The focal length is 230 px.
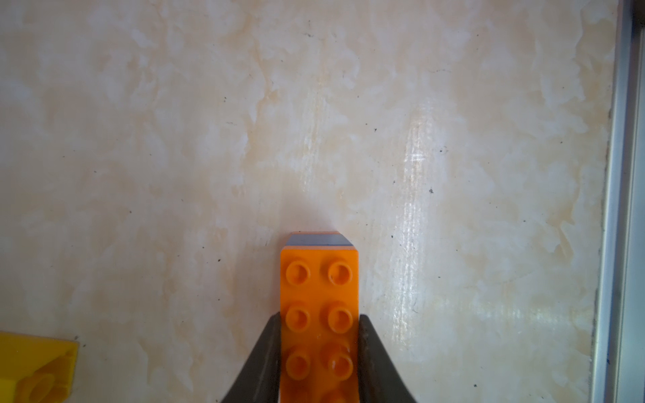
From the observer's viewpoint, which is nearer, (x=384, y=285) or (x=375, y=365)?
(x=375, y=365)

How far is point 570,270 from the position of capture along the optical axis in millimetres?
157

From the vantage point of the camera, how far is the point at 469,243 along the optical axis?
155 millimetres

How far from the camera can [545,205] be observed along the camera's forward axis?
0.517 feet

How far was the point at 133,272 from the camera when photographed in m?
0.145

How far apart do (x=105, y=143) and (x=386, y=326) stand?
21.6cm

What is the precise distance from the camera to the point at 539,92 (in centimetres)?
15.9

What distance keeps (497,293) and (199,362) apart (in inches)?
8.02

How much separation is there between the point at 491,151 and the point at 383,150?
0.251 ft

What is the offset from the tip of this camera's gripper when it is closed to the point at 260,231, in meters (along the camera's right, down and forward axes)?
(-0.038, -0.029, 0.053)

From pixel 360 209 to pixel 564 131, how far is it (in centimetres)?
15.5

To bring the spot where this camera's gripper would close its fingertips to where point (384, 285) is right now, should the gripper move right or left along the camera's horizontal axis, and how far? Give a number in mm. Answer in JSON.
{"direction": "right", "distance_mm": 45}

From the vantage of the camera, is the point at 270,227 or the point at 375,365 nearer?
the point at 375,365

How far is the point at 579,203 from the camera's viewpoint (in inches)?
6.25

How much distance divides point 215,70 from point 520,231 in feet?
0.762

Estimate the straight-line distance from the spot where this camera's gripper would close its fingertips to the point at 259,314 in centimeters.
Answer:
6.8

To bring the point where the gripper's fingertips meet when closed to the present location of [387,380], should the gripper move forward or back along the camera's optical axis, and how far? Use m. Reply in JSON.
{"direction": "back", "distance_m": 0.033}

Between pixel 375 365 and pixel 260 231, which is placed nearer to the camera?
pixel 375 365

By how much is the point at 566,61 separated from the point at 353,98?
15.6 cm

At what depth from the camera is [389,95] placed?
0.154 meters

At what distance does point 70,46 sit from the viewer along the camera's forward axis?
0.146m

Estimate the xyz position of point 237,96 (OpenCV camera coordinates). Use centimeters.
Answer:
(-5.4, -6.3, 15.0)

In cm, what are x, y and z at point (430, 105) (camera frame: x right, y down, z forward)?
(7.8, -5.9, 15.5)

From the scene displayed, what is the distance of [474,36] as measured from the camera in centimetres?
15.8

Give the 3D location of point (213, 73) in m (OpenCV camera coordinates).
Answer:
(-0.069, -0.077, 0.150)
